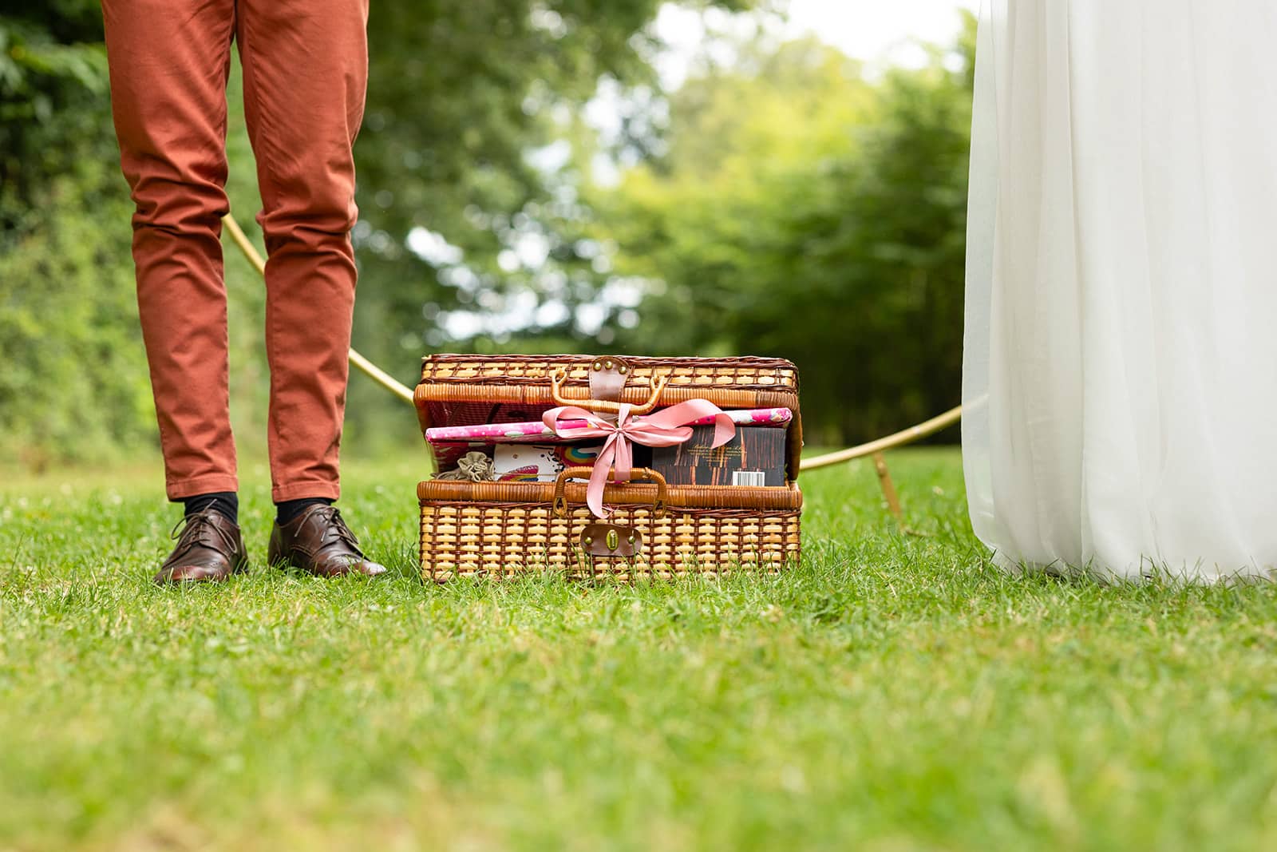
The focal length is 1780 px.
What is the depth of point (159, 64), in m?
2.11
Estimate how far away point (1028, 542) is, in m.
2.04
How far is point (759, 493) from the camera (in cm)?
207.5
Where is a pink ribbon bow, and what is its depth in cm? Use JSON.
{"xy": [636, 433], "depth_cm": 205.6}
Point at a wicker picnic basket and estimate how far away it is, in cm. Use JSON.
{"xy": [634, 505], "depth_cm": 206.6}
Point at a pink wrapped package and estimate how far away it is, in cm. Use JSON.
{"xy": [548, 434], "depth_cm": 207.4}
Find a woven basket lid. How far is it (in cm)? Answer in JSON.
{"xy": [533, 386], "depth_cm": 208.3}
